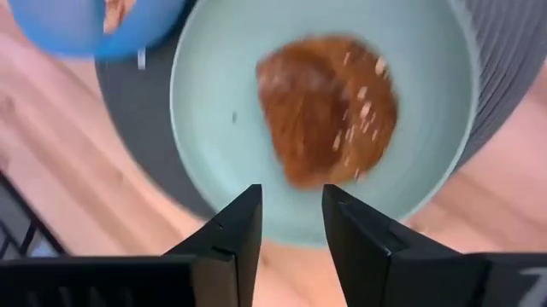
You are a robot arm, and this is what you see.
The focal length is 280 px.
Operator: Test: the bread at 329,107 width greater than 20 centimeters? Return a boolean.
Robot: false
Operator: Can you tell how far the bread at 329,107 is from the camera (centimetres)?
Robot: 18.5
